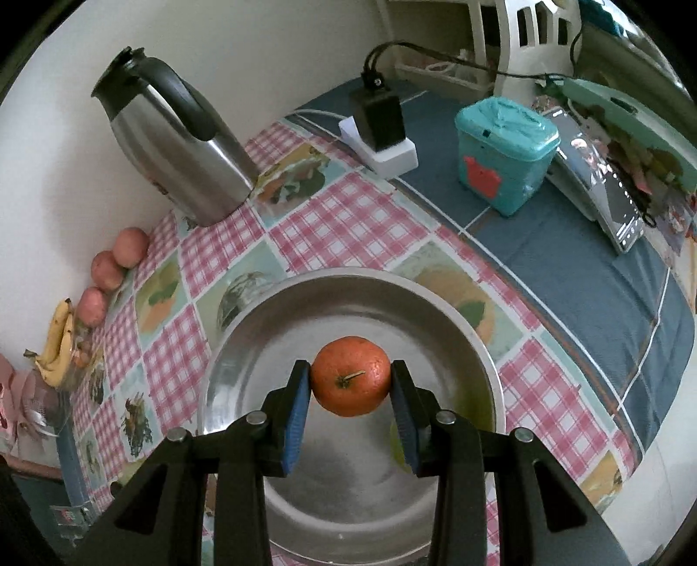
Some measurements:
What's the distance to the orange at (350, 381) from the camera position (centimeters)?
Approximately 10.4 cm

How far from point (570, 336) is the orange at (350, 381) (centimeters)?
Approximately 18.8 cm

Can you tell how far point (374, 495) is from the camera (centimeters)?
Approximately 16.2 cm

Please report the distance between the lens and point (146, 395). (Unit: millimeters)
Approximately 260 mm

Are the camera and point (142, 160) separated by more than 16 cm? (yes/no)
Yes

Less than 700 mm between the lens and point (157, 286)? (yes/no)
Yes

